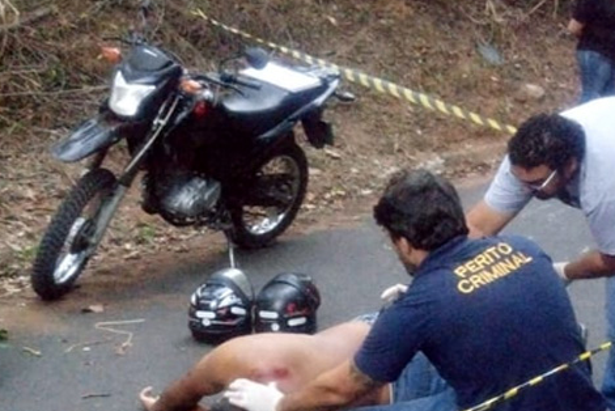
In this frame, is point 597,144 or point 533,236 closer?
point 597,144

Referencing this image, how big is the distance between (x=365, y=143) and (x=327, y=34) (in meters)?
1.97

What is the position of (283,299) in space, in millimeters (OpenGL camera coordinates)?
(-107, -417, -6179)

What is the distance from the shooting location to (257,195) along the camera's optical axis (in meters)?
8.28

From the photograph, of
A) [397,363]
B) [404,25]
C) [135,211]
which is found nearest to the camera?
[397,363]

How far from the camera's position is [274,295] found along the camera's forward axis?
621 centimetres

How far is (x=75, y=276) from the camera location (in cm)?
719

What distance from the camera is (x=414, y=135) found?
11.8 m

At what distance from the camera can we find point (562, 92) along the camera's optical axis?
14.4 meters

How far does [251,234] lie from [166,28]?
3454 millimetres

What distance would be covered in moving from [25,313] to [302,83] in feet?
7.67

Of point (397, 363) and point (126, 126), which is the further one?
point (126, 126)

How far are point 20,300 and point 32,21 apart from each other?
11.9 ft

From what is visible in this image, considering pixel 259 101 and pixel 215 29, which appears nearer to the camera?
pixel 259 101

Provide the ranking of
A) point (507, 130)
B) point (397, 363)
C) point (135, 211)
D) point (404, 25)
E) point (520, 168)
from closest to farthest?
point (397, 363) → point (520, 168) → point (135, 211) → point (507, 130) → point (404, 25)

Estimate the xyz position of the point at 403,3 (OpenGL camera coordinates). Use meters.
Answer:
(0.99, 2.07, -14.21)

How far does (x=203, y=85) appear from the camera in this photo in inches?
305

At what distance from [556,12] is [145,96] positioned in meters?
9.89

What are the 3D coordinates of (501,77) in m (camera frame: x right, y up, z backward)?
(1.98, 1.30, -14.05)

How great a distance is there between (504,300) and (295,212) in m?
4.53

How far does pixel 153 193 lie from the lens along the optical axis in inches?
304

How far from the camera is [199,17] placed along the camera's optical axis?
1158 cm

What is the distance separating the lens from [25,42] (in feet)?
33.3
